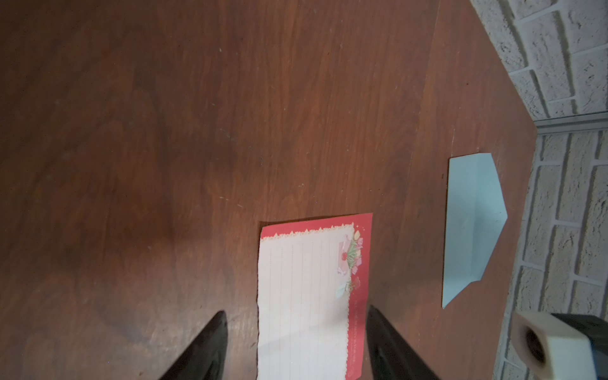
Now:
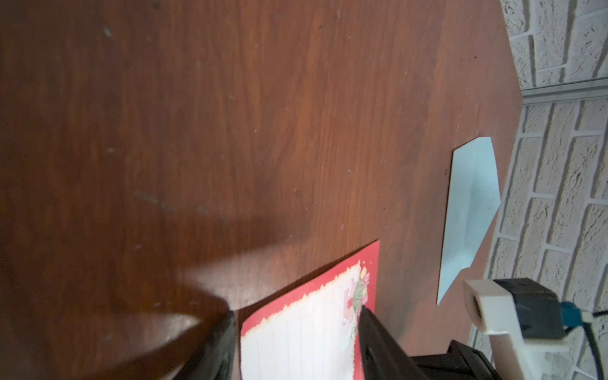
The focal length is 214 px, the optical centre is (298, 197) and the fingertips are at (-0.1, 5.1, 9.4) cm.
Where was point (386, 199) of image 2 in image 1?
[380, 182]
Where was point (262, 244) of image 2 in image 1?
[283, 183]
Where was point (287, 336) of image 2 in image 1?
[292, 258]
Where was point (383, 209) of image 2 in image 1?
[378, 190]
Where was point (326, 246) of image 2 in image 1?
[328, 201]
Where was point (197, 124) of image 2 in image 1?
[253, 99]
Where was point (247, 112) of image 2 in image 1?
[281, 97]
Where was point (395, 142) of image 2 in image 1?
[387, 138]
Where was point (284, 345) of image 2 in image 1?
[289, 263]
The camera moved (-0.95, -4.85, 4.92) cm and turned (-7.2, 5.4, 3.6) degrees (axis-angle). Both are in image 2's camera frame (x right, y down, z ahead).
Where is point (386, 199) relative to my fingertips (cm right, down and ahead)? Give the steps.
In image 1: (380, 182)
Lens distortion: small
With the camera's turn undone = (380, 182) rotated by (7.2, -5.4, -3.6) degrees = (357, 151)
Disparity in y = 151 − 199 = -48 px
Pixels from centre = 151 − 197 = -46 px
Depth = (focal length × move down − pixels from centre × move ahead) / disparity = (214 × (-4.85) − (-46) × 4.92) / (-48) = (-1037.9 − (-226.32)) / (-48) = -811.58 / (-48) = 16.9 cm
Right of the camera = (x − centre x) × depth / focal length = (386 − 298) × 16.9 / 214 = 6.9 cm
Down from the camera = (y − centre y) × depth / focal length = (199 − 197) × 16.9 / 214 = 0.2 cm
Offset = (right, down, depth) − fingertips = (6.9, 0.2, 16.9) − (-0.1, 5.1, 9.4) = (7.0, -4.9, 7.5) cm
Would closing now pinch that exact spot? no
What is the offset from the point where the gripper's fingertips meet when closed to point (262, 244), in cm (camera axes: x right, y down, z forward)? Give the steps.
In image 1: (283, 183)
Lens distortion: small
With the camera's turn undone = (283, 183) rotated by (7.2, -5.4, -3.6) degrees = (260, 157)
Disparity in y = 157 − 244 = -87 px
Pixels from centre = 157 − 197 = -40 px
Depth = (focal length × move down − pixels from centre × move ahead) / disparity = (214 × (-4.85) − (-40) × 4.92) / (-87) = (-1037.9 − (-196.8)) / (-87) = -841.1 / (-87) = 9.7 cm
Right of the camera = (x − centre x) × depth / focal length = (262 − 298) × 9.7 / 214 = -1.6 cm
Down from the camera = (y − centre y) × depth / focal length = (244 − 197) × 9.7 / 214 = 2.1 cm
Offset = (right, down, depth) − fingertips = (-1.6, 2.1, 9.7) − (-0.1, 5.1, 9.4) = (-1.5, -3.0, 0.3) cm
Would closing now pinch that exact spot? no
